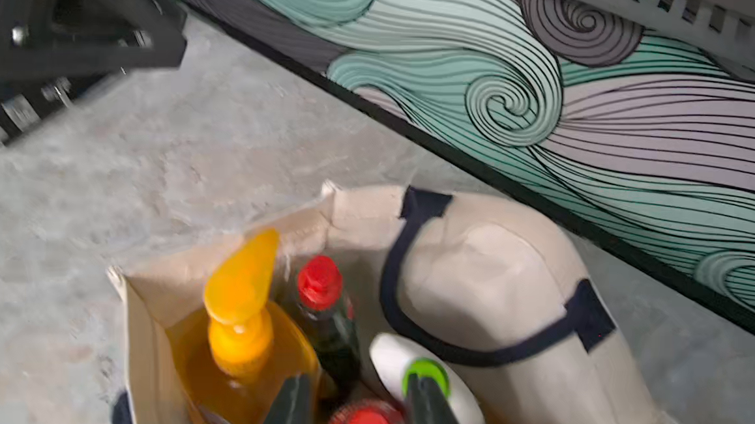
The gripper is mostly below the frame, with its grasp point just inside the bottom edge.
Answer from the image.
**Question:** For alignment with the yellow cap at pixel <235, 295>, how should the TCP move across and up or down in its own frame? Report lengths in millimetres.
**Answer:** The alignment correction needed for the yellow cap at pixel <235, 295> in the end effector's frame is 61 millimetres left and 76 millimetres down.

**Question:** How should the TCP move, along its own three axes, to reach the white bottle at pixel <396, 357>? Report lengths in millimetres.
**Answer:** Go 29 millimetres right, 153 millimetres down and 139 millimetres forward.

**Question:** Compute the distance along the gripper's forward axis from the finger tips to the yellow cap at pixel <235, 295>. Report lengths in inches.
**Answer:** Close to 4.3 inches.

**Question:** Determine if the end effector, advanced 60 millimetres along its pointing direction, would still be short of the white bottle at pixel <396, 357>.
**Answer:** yes

